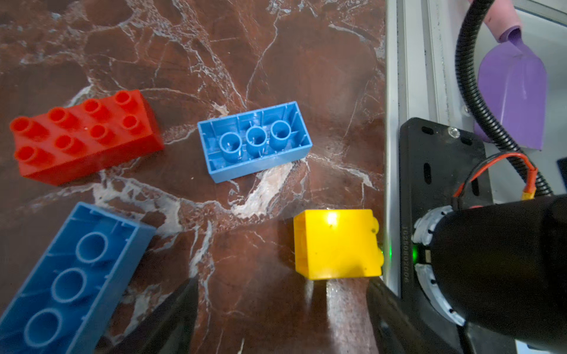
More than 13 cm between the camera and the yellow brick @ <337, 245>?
No.
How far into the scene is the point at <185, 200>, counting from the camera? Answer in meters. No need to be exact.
0.13 m.
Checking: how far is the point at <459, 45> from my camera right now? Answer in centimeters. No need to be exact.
14 cm.
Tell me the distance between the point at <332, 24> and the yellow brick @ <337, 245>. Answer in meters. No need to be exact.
0.19 m.
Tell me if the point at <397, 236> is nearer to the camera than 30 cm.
Yes.
